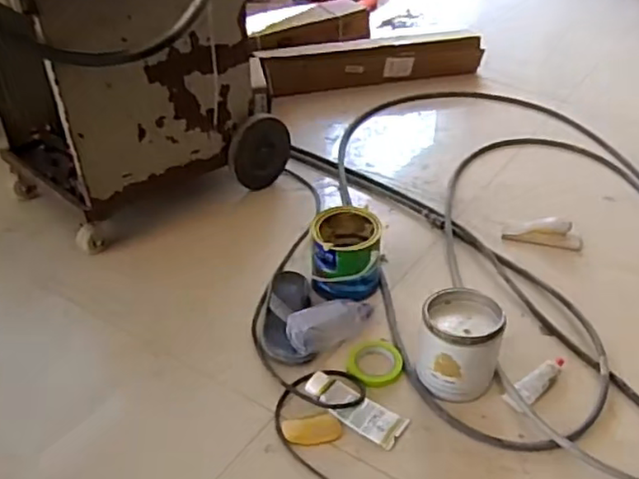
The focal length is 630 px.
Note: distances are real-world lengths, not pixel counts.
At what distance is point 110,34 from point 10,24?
0.570 feet

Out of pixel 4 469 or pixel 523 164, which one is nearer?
pixel 4 469

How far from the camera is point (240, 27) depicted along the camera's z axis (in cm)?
158.4

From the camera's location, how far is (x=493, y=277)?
1441 mm

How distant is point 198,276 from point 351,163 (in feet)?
1.804

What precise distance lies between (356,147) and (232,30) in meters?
0.544

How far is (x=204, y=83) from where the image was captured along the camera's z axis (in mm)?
1578

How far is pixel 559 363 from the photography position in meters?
1.193

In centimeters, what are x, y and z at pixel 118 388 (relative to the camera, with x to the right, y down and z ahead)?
(-52.4, 40.2, 170.6)

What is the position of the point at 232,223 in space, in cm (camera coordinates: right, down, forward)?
(-23.5, -3.4, 182.9)

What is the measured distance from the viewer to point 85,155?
1.463 m

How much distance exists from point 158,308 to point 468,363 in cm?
97.8

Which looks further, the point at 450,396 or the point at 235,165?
the point at 235,165

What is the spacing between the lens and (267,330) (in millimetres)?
1288

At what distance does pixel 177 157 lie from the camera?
5.300 ft

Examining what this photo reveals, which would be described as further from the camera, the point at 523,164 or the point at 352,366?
the point at 523,164

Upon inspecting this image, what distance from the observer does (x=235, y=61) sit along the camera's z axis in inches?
63.86

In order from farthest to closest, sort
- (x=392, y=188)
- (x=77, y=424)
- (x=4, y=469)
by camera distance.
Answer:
(x=392, y=188)
(x=77, y=424)
(x=4, y=469)

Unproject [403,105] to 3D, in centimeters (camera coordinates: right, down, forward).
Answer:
(29.5, -44.2, 218.7)

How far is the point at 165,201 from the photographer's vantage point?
5.440 feet

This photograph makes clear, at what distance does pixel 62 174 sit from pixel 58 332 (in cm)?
39.1

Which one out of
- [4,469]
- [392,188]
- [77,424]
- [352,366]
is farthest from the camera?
[392,188]

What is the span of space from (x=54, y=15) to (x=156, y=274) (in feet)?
2.227
